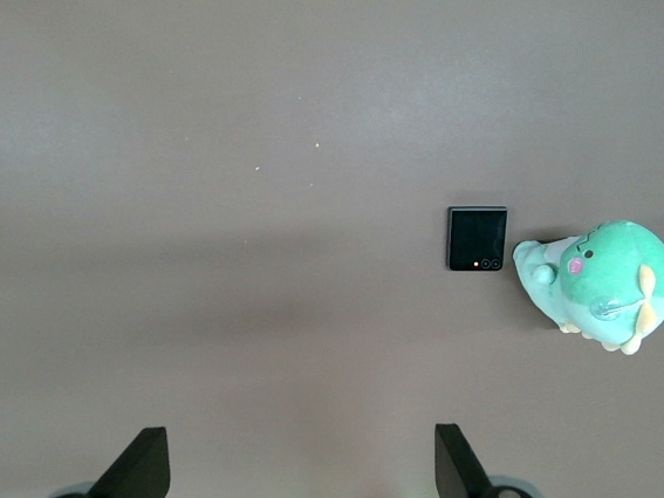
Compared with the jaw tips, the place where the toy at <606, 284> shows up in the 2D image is higher.
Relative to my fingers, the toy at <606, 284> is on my right.
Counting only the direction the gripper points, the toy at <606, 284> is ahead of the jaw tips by 26.5 centimetres.
